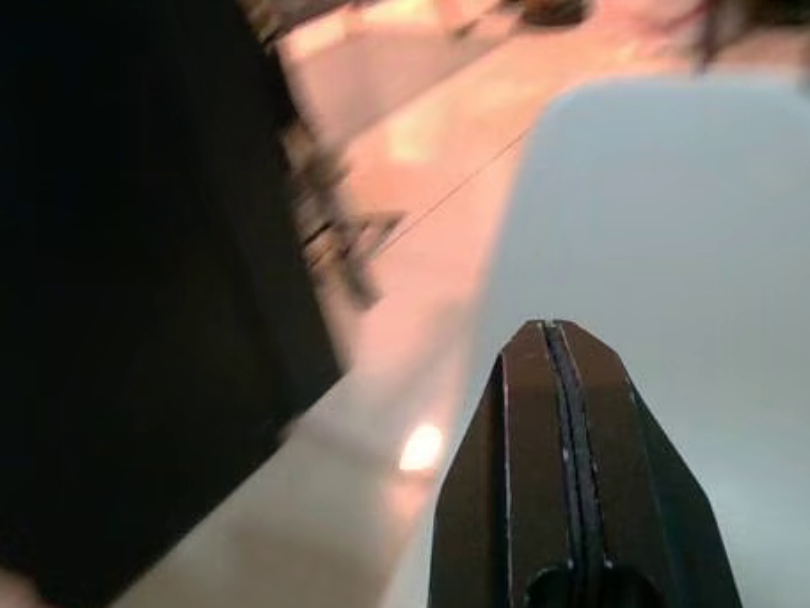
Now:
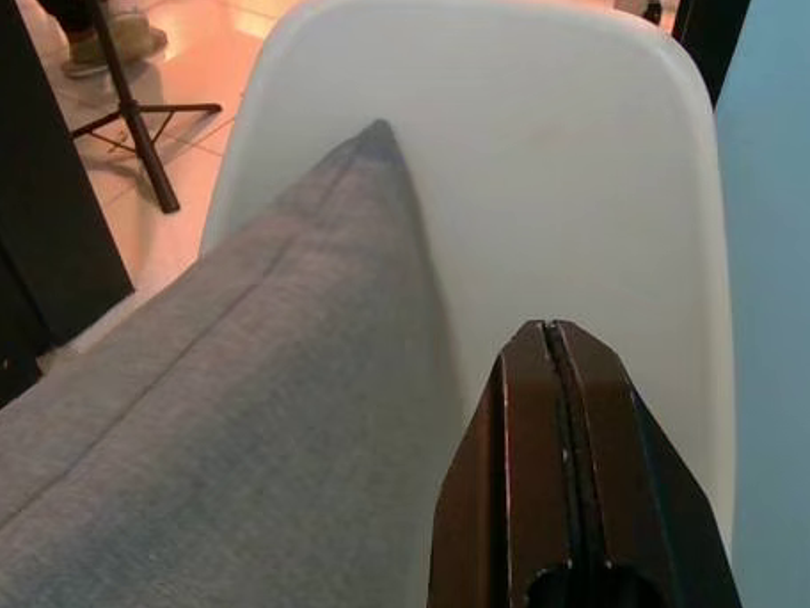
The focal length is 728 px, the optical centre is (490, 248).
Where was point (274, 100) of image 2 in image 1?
[547, 144]
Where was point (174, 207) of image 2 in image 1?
[370, 305]
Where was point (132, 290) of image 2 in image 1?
[344, 376]
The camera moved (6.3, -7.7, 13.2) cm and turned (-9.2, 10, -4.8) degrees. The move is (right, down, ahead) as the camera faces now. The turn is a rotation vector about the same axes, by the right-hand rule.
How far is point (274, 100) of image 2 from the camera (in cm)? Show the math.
Match in image 1: (547, 144)
Lens distortion: small
Corrected for the turn = (547, 144) rotated by (9.2, -10, 4.8) degrees = (433, 21)
Parallax in x = 433 - 274 = 159 px
Pixels from centre = 433 - 490 = -57 px
Depth = (focal length * move right - pixels from centre * move ahead) / parallax = (728 * 6.3 - (-57) * 13.2) / 159 = (4586.4 - (-752.4)) / 159 = 5338.8 / 159 = 33.6 cm
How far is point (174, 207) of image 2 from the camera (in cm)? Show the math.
Match in image 1: (370, 305)
Lens distortion: small
Corrected for the turn = (370, 305) rotated by (9.2, -10, 4.8) degrees = (234, 171)
Parallax in x = 234 - 174 = 60 px
Pixels from centre = 234 - 490 = -256 px
Depth = (focal length * move right - pixels from centre * move ahead) / parallax = (728 * 6.3 - (-256) * 13.2) / 60 = (4586.4 - (-3379.2)) / 60 = 7965.6 / 60 = 132.8 cm
